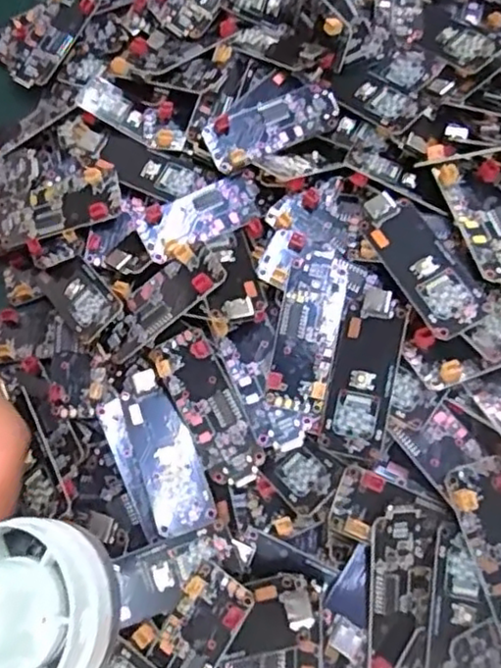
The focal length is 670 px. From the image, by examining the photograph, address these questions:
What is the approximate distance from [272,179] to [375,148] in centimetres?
3.9

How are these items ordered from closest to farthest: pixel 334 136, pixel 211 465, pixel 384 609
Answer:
pixel 384 609 < pixel 211 465 < pixel 334 136

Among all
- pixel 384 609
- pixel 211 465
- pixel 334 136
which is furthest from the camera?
pixel 334 136

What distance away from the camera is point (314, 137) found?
0.242 metres

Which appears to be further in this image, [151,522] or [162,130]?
[162,130]

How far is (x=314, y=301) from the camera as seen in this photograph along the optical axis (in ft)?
0.707

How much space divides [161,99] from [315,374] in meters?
0.121

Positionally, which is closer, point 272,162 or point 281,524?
point 281,524

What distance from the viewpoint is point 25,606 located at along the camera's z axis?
0.140m

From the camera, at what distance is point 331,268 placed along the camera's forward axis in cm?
21.5

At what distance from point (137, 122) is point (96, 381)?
9.8 cm

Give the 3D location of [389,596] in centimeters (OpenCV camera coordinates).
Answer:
(3.8, 7.2, 19.7)

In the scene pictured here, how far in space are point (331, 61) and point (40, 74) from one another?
0.119m

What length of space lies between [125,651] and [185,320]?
0.330 feet

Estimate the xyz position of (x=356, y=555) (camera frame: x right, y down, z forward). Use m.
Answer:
(0.031, 0.065, 0.207)

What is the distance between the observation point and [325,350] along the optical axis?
21.6cm

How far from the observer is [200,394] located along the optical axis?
219 millimetres

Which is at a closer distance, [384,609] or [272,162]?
[384,609]

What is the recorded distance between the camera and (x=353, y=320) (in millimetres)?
217

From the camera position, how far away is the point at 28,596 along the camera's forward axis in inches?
5.53

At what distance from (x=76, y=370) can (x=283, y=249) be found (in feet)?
0.269

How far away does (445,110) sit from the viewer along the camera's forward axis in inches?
9.77

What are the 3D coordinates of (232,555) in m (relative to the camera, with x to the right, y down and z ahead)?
(-0.006, 0.066, 0.209)
